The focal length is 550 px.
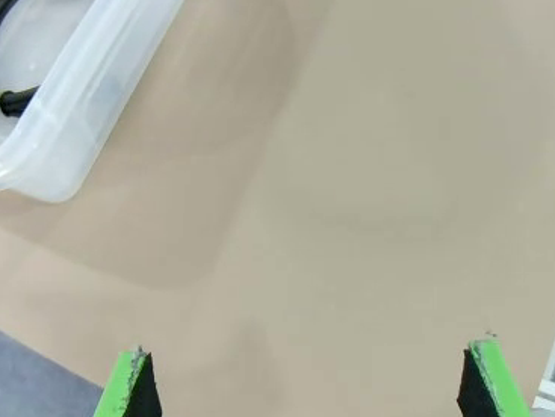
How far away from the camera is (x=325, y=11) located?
40.8 cm

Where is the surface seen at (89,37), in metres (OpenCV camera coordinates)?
(-0.105, -0.095, 0.283)

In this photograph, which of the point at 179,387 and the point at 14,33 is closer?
the point at 179,387

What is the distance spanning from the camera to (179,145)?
0.38 metres

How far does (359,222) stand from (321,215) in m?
0.03

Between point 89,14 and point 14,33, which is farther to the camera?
point 14,33

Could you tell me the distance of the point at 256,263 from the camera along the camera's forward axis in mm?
356

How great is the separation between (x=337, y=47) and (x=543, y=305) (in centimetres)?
23.8

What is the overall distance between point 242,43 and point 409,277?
21.2 centimetres

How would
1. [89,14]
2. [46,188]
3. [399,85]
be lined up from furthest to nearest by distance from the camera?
[399,85] > [46,188] > [89,14]

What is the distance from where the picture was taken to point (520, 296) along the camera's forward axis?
13.33 inches

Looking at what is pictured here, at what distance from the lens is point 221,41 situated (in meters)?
0.41

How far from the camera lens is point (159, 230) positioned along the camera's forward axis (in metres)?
0.37

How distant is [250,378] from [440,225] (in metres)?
0.16

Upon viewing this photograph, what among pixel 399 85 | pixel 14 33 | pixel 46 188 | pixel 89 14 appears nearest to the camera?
pixel 89 14

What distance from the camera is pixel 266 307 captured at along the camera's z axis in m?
0.35

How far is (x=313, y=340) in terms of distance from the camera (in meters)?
0.34

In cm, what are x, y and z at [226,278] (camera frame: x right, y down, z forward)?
(-3.4, 4.6, 35.4)

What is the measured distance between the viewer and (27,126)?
26.6cm

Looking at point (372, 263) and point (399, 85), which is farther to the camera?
point (399, 85)

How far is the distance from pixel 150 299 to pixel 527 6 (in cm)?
37.3

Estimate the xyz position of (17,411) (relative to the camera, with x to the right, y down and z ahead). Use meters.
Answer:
(-0.651, 0.496, 1.192)

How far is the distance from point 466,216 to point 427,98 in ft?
0.30
